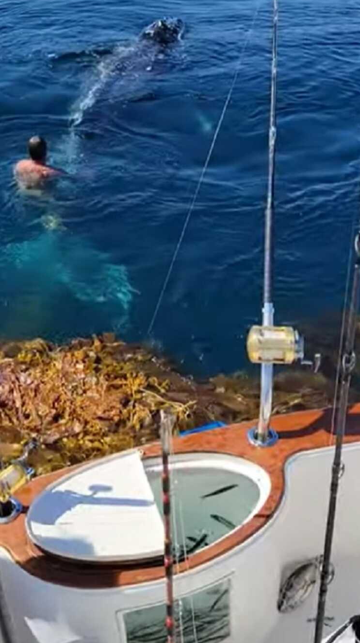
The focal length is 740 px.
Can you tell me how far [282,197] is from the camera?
12936 mm

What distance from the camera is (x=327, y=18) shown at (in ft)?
69.0

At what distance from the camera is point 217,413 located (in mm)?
8664

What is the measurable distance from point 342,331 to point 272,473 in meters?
5.45

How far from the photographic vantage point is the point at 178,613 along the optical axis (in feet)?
14.9

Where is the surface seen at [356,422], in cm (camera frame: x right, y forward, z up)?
(127, 531, -72)

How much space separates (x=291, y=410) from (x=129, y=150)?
7298mm

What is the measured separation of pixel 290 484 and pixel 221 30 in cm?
1746

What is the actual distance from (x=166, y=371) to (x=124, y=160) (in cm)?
584

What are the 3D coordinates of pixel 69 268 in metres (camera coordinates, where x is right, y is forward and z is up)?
(-1.68, 11.23, 0.81)

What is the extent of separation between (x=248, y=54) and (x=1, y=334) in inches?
458

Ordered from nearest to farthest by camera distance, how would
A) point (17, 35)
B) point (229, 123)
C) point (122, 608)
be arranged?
point (122, 608) < point (229, 123) < point (17, 35)

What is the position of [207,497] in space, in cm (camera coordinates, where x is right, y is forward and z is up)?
(18, 493, -117)

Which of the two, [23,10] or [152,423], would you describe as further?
[23,10]

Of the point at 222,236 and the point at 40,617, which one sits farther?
the point at 222,236

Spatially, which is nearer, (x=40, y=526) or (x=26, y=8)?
(x=40, y=526)

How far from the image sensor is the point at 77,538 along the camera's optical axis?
4.46 meters

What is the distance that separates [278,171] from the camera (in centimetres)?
1368

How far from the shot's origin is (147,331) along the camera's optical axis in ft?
33.5

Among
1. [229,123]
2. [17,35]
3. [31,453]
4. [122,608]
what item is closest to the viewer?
[122,608]

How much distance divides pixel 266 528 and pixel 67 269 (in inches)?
285

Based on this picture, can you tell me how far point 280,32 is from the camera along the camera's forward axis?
65.1 feet

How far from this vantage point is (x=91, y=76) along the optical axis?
55.8ft
